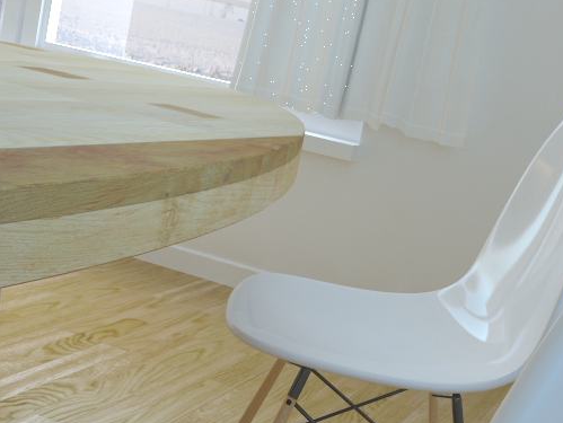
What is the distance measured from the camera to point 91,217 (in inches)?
28.4

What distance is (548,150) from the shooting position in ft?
4.90

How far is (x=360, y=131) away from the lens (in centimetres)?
312

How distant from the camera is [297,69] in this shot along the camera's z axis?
2985 mm

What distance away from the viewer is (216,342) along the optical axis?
107 inches

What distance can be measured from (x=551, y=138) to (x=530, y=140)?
1375mm

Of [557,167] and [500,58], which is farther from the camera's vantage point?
[500,58]

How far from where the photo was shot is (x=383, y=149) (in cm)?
303

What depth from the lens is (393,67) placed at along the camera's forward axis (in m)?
2.86

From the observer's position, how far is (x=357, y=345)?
1.38 m

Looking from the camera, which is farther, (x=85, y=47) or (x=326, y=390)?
(x=85, y=47)

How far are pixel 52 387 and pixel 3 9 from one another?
1.88 metres

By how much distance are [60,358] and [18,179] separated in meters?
1.81

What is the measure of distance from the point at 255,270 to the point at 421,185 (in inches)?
24.5

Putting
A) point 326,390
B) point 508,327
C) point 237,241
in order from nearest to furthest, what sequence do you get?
point 508,327 → point 326,390 → point 237,241

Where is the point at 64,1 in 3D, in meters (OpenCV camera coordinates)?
(-0.76, -0.74, 3.58)

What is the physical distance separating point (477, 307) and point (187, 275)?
6.26 ft

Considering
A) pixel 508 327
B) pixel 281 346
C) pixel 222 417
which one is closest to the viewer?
pixel 281 346

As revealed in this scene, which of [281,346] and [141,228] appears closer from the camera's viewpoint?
[141,228]

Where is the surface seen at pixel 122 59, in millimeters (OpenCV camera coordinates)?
(-543, -525, 3480)

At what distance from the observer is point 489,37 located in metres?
2.86

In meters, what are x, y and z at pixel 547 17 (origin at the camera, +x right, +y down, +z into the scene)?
(0.76, -0.56, 2.78)

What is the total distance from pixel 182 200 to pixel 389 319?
2.40 feet
